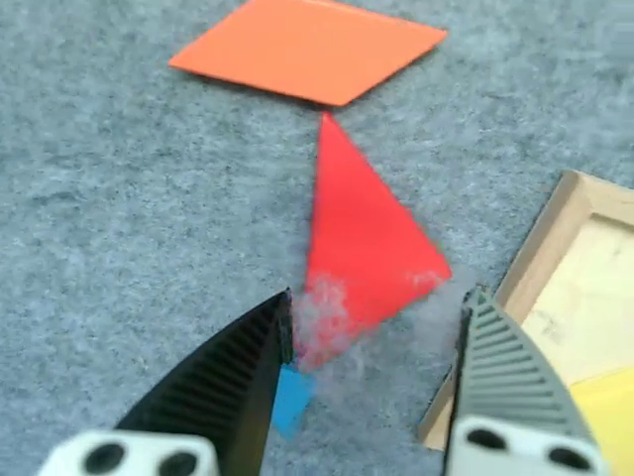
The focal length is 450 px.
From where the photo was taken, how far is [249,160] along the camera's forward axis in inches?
5.62

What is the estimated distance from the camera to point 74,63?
13.0 cm

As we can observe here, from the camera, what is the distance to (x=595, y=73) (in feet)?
0.427

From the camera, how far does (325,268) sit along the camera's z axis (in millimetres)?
154

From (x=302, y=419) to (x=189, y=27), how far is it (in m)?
0.153

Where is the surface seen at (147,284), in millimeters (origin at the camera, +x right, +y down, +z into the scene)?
(-61, 17, 162)

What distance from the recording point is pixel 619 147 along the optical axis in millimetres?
139

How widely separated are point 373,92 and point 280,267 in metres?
0.066

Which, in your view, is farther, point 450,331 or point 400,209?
point 450,331

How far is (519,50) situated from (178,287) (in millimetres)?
134

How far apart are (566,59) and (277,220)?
9.8 centimetres

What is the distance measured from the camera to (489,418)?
0.079 metres

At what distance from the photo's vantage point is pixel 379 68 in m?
0.121

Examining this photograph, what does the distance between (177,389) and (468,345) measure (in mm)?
64

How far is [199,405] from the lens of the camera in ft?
0.288

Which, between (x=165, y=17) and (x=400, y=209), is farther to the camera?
(x=400, y=209)

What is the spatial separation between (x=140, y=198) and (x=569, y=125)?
0.450 ft

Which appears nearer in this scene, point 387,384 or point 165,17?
point 165,17

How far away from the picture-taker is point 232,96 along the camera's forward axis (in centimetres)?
13.4

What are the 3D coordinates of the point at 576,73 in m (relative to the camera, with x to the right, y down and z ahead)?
(0.075, -0.047, 0.130)

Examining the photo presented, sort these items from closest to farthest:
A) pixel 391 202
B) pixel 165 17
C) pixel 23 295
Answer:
pixel 165 17 → pixel 391 202 → pixel 23 295

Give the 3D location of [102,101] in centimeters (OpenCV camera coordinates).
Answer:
(-6.4, -4.1, 13.5)

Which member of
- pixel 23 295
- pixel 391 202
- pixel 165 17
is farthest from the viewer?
pixel 23 295
